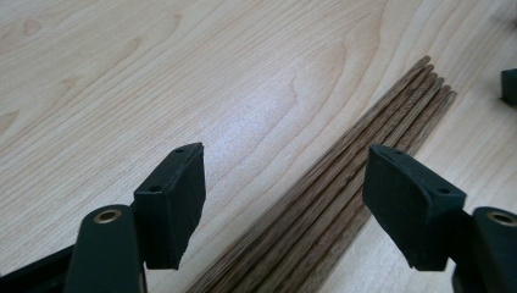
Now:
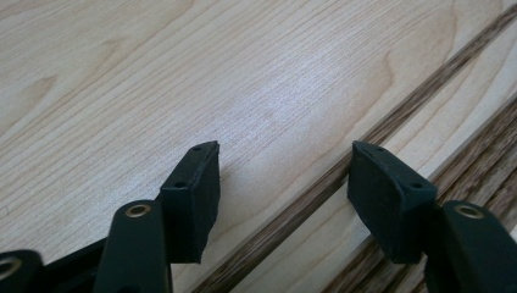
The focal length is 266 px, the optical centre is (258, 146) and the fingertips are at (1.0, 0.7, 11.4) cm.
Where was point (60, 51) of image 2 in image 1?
[22, 90]
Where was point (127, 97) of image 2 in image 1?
[82, 124]
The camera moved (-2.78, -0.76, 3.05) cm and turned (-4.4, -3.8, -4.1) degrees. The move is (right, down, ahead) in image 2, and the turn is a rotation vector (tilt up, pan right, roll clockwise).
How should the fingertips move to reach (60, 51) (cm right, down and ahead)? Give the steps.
In image 1: (22, 90)
Lens distortion: small
Without the rotation = (22, 90) rotated by (4.4, 3.8, 4.1) degrees = (52, 56)
Shift in x = 52 - 60 = -8 px, too small to triangulate
Estimated depth ≈ 13.2 cm
Right of the camera ≈ -10.0 cm
Down from the camera ≈ -4.8 cm
From the fingertips = (right, down, depth) - fingertips = (-10.0, -4.8, 13.2) - (1.0, 0.7, 11.4) = (-11.0, -5.5, 1.8) cm
Would closing now pinch that exact spot? no
